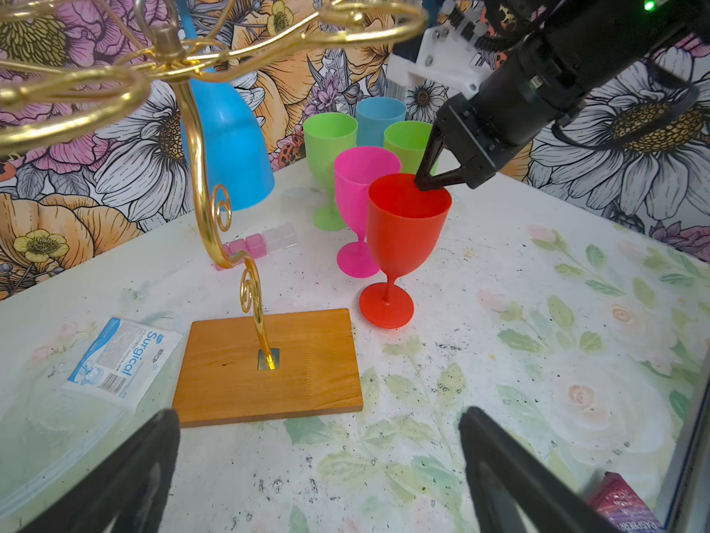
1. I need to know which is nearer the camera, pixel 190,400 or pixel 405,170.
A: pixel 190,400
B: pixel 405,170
A: pixel 190,400
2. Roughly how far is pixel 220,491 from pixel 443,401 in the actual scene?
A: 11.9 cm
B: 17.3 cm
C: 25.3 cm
C: 25.3 cm
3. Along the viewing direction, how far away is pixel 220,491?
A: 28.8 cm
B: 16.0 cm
A: 28.8 cm
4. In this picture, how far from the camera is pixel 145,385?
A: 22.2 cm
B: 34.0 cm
B: 34.0 cm
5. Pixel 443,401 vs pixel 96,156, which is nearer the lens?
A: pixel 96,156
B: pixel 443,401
B: pixel 443,401
